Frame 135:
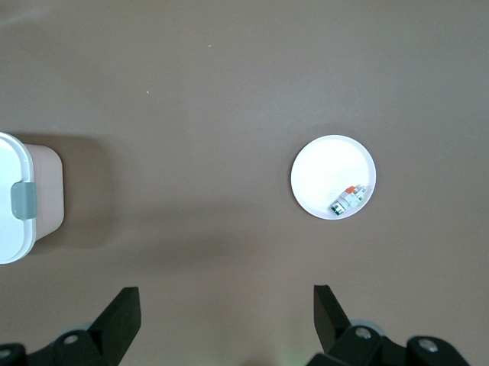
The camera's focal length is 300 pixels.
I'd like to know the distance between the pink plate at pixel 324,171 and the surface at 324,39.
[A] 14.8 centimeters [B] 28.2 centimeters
[B] 28.2 centimeters
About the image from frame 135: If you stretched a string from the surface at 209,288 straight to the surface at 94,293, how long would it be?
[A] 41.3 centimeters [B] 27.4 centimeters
[B] 27.4 centimeters
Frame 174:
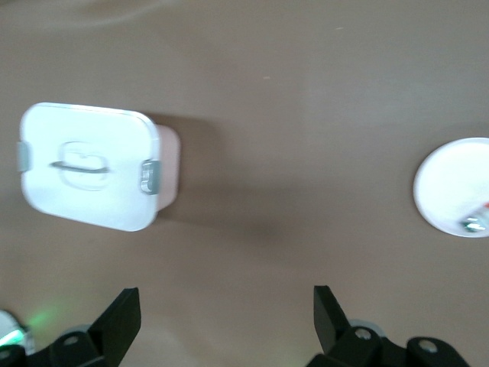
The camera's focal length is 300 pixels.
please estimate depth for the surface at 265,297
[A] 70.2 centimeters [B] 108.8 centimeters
[A] 70.2 centimeters
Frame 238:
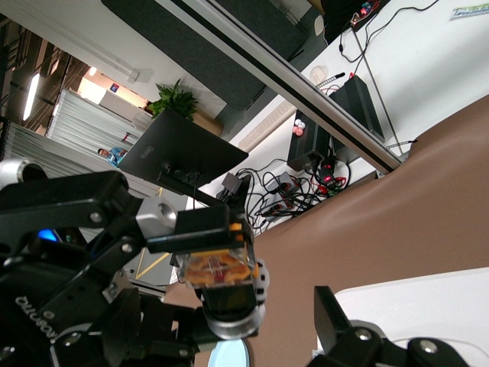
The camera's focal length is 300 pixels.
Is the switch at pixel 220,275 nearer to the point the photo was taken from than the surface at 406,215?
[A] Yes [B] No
[A] Yes
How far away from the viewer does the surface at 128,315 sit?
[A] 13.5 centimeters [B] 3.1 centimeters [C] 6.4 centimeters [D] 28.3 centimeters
[A] 13.5 centimeters
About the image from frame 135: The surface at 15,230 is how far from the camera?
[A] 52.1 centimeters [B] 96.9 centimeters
[A] 52.1 centimeters
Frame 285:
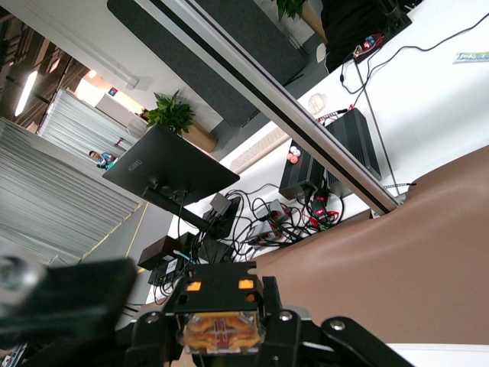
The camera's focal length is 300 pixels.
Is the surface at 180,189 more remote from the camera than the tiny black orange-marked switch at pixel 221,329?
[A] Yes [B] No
[A] Yes
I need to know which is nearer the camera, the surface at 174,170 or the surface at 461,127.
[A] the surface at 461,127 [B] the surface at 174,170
[A] the surface at 461,127
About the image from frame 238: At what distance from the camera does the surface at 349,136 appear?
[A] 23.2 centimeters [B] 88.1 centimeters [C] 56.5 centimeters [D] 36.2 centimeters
[C] 56.5 centimeters
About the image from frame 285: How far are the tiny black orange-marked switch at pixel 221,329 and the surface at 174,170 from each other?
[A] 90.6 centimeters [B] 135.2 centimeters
[A] 90.6 centimeters
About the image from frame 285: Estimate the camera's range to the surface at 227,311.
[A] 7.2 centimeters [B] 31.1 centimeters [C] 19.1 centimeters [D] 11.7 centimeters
[D] 11.7 centimeters
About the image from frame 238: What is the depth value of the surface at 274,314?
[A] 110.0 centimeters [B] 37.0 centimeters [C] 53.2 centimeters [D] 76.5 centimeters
[D] 76.5 centimeters
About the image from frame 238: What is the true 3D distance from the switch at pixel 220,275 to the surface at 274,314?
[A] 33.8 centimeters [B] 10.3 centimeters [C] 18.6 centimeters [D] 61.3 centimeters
[D] 61.3 centimeters
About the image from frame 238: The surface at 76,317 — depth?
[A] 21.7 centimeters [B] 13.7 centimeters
[A] 21.7 centimeters
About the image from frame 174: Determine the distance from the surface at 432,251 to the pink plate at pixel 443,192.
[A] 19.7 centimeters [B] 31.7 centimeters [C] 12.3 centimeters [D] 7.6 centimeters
[C] 12.3 centimeters
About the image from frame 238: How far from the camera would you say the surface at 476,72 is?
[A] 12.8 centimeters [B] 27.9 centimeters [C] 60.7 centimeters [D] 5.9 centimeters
[C] 60.7 centimeters
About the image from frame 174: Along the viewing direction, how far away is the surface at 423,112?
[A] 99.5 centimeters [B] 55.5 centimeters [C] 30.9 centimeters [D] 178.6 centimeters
[B] 55.5 centimeters
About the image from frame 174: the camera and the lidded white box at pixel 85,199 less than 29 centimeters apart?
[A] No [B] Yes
[A] No
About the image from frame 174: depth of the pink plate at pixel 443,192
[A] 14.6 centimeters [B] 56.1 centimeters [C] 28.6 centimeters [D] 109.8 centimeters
[B] 56.1 centimeters
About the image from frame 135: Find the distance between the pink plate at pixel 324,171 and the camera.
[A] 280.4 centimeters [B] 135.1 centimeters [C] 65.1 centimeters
[C] 65.1 centimeters
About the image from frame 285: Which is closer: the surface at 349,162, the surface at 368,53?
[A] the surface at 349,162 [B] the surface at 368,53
[A] the surface at 349,162
